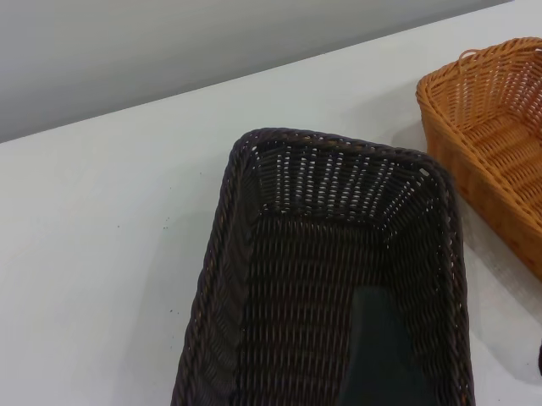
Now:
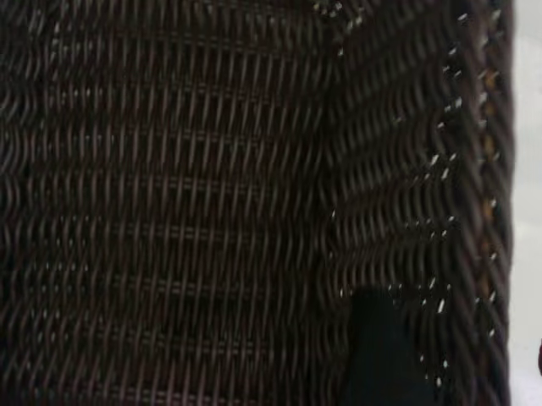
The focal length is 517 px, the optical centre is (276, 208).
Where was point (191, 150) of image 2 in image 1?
[320, 292]
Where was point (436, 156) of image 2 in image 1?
[437, 289]
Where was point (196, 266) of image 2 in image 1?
[326, 347]
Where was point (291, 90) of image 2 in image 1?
[365, 265]
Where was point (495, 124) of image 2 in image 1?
[457, 274]
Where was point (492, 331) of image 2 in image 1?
[463, 350]
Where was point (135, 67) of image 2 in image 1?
[290, 253]
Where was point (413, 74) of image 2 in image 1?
[424, 256]
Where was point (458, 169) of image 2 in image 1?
[445, 291]
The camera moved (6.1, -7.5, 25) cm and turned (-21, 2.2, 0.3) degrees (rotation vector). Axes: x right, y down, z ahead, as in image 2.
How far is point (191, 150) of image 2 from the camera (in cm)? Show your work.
In image 1: (320, 292)
Lens distortion: small
With the camera's turn undone = (320, 292) rotated by (21, -2.2, -0.3) degrees = (300, 100)
Shift in x = 300 - 191 = 109 px
Pixels from centre = 300 - 276 = 24 px
Depth = (focal length × move right - pixels from centre × move ahead) / shift = (517 × 6.1 - 24 × 25) / 109 = (3153.7 - 600) / 109 = 2553.7 / 109 = 23.4 cm
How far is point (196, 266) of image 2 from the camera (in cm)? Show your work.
In image 1: (326, 347)
Lens distortion: small
With the camera's turn undone = (326, 347) rotated by (21, -2.2, -0.3) degrees = (305, 154)
Shift in y = 154 - 266 = -112 px
Pixels from centre = 154 - 208 = -54 px
Depth = (focal length × move down - pixels from centre × move ahead) / shift = (517 × (-7.5) - (-54) × 25) / (-112) = (-3877.5 - (-1350)) / (-112) = -2527.5 / (-112) = 22.6 cm
